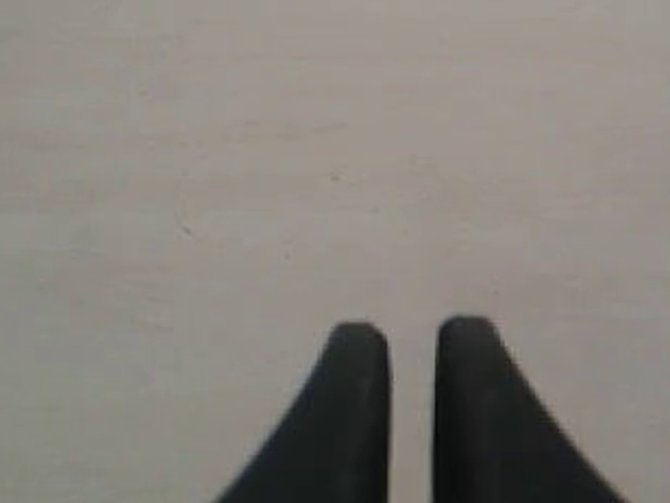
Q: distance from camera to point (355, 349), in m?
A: Approximately 0.111 m
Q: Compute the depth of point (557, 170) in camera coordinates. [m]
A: Approximately 0.396 m
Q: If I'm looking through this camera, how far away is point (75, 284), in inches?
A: Approximately 14.8 in
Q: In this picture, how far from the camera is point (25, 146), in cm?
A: Approximately 43.2 cm
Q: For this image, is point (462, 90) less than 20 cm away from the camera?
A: Nope
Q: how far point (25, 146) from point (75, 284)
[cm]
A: Approximately 8.4 cm
